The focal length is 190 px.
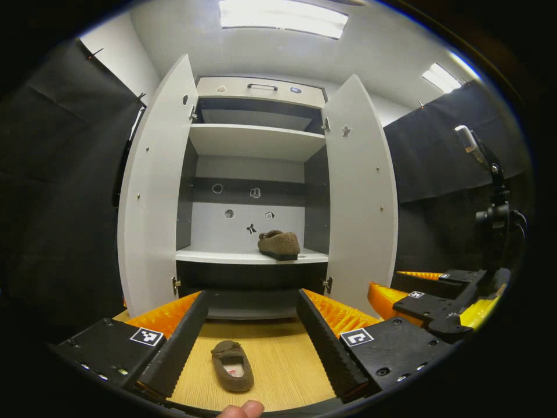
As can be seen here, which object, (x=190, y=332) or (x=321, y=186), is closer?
(x=190, y=332)

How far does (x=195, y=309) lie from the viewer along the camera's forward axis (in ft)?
0.348

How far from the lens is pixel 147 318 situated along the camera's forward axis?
0.243 ft

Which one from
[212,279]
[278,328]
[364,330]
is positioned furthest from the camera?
[212,279]

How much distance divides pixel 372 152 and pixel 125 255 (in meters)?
0.512

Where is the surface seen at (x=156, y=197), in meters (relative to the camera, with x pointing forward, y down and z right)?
(0.313, -0.027, -0.242)

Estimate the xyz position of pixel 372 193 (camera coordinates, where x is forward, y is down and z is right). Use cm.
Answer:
(37.0, -3.8, 20.7)

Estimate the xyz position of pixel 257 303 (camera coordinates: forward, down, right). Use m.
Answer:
(0.501, 0.330, -0.059)

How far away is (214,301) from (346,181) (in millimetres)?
550

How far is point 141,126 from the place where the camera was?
8.40 inches

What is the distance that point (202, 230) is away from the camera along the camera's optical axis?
27.23 inches

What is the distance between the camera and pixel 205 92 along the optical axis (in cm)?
49.4

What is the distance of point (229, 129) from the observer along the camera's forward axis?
0.515 m

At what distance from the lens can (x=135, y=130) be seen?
2.458ft

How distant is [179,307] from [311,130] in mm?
761

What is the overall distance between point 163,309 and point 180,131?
48.3cm

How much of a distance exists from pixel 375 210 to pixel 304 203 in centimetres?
43.9

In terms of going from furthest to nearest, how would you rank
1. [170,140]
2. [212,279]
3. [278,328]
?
[212,279] > [278,328] > [170,140]

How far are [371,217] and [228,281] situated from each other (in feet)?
1.849

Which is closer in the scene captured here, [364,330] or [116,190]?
[364,330]

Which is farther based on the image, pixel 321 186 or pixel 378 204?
pixel 321 186

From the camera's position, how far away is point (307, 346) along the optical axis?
1.255ft

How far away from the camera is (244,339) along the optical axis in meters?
0.409
